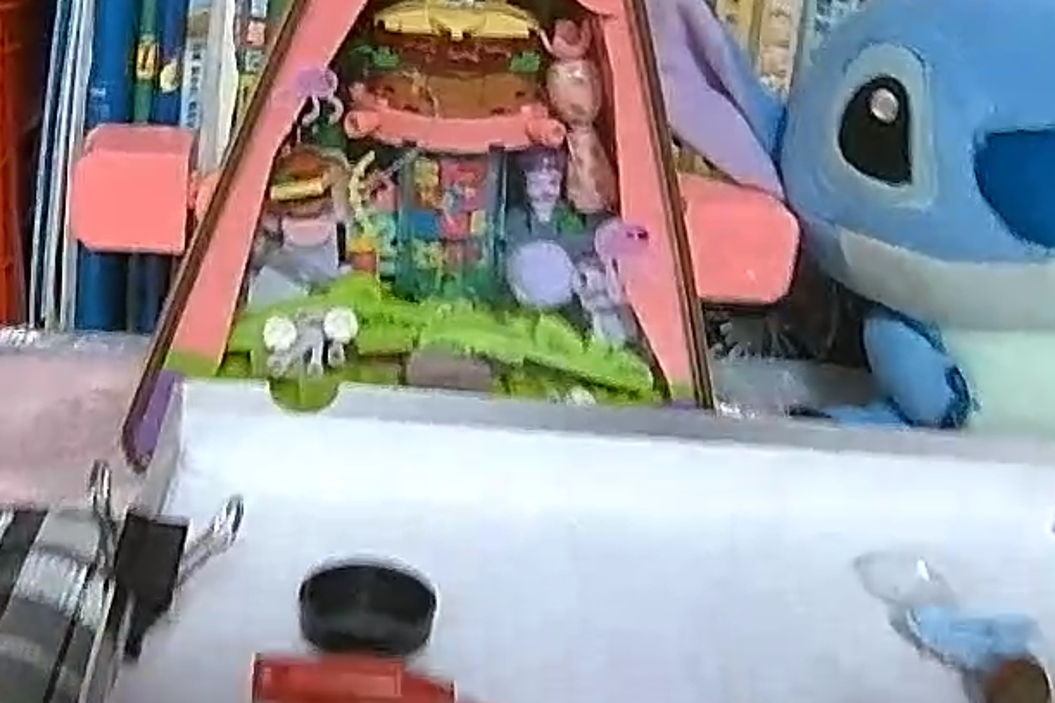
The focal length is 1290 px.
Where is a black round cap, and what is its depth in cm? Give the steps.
Location: (372, 605)
Endpoints: (297, 601), (434, 614)
Span in the image = √((434 − 297)² + (614 − 601)²) = 138 px
Real span ≈ 3.3 cm
Depth = focal length × real span ÷ span in the image = 1290 × 3.3 ÷ 138 = 30.8 cm
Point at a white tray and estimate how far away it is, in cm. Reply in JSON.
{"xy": [605, 468], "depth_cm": 37.1}
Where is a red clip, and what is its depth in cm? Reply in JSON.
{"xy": [375, 698], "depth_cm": 27.8}
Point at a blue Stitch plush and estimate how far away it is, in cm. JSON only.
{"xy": [1000, 177], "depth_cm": 34.8}
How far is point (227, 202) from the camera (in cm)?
35.1
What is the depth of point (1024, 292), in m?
0.370
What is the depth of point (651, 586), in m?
0.342
